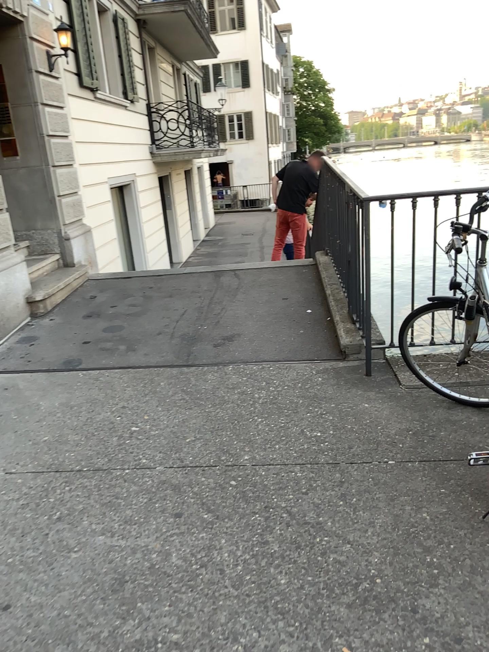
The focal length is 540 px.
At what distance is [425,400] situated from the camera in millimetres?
3064

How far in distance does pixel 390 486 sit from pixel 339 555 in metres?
0.49

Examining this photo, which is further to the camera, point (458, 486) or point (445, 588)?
point (458, 486)

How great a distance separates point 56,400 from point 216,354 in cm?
115

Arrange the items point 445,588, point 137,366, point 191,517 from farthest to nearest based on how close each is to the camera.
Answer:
point 137,366 → point 191,517 → point 445,588

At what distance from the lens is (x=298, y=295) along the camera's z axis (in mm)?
4984

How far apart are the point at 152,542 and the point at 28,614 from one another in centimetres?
48

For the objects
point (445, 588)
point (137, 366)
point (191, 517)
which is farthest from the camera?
point (137, 366)

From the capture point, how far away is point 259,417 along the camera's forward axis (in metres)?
3.02

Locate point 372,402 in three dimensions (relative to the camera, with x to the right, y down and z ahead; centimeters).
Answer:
(72, 45, 311)

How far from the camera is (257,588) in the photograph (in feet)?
6.00

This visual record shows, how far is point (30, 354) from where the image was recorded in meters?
4.20

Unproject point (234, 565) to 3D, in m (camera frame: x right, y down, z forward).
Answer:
(-0.04, 0.86, 1.94)

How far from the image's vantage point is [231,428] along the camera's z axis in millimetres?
2920

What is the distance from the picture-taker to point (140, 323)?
4.64 metres

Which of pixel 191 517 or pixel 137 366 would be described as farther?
pixel 137 366

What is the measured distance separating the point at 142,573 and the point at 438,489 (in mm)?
1247

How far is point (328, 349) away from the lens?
3969mm

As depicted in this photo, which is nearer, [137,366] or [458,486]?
[458,486]

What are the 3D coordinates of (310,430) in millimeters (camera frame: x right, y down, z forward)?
(343, 559, 2848)

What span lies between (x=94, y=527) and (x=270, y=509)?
71cm

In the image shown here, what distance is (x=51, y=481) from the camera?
2.52m

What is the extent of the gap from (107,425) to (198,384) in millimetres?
706
